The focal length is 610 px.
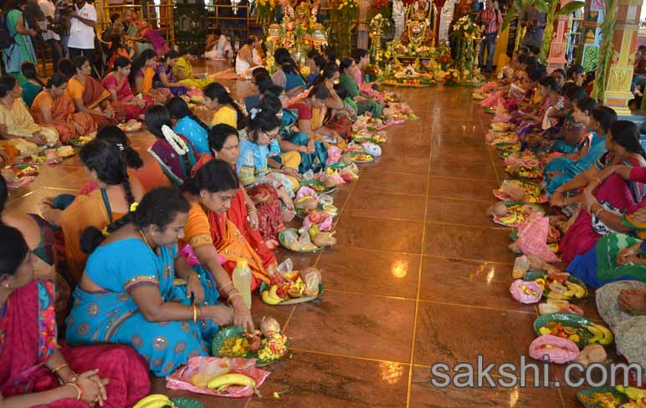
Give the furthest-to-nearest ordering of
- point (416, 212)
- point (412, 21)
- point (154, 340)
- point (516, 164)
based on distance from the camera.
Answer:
point (412, 21)
point (516, 164)
point (416, 212)
point (154, 340)

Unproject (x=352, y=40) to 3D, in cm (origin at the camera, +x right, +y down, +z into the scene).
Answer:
(72, -396, 1467)

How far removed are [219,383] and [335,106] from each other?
4.35m

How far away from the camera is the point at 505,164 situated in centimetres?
627

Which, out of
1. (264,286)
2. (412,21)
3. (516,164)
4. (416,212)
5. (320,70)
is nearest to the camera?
(264,286)

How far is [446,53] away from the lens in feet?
40.7

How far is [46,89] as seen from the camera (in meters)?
6.65

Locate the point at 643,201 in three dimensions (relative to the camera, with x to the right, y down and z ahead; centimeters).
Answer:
(181, -2, 348)

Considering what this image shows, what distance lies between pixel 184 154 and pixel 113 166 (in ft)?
3.54

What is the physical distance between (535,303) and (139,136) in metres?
5.08

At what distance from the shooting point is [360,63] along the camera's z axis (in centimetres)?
887

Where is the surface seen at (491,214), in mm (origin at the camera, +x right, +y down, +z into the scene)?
(1325, 82, 4799)

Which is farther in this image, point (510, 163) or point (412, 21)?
point (412, 21)

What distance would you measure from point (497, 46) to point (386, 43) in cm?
253

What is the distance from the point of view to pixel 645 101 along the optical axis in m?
6.73

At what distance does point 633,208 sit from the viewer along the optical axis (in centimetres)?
359

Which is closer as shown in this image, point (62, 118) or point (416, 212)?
point (416, 212)

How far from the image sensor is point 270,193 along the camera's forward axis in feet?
13.9

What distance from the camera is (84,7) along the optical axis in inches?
364

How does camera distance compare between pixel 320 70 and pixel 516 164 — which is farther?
pixel 320 70

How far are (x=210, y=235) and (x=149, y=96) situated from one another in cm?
549

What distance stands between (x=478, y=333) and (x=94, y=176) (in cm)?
211

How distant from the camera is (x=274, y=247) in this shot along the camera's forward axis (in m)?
4.16
